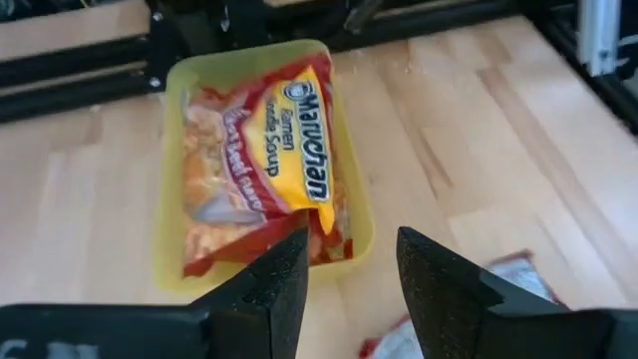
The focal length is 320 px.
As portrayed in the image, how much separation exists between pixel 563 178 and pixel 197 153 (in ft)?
0.908

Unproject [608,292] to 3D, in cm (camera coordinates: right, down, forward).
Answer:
(19.3, 7.4, 21.5)

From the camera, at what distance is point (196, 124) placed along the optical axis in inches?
8.02

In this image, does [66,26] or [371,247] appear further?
[66,26]

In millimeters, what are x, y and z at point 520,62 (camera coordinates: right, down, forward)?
(200, -120, 320)

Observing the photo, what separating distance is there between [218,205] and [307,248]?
9.8 centimetres

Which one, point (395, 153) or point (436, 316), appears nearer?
point (436, 316)

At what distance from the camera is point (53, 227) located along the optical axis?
0.261m

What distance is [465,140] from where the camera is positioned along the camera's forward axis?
0.915 feet

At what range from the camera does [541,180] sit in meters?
0.257

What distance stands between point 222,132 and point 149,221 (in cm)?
12.0

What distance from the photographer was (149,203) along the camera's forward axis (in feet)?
0.875

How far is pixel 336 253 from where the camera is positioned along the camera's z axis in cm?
16.6

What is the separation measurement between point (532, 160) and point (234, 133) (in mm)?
240

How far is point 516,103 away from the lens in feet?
0.971

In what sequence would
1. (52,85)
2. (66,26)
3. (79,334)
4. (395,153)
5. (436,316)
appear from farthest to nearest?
(66,26), (52,85), (395,153), (436,316), (79,334)

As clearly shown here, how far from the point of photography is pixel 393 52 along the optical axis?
1.091 ft

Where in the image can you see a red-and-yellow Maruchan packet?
(261,161)
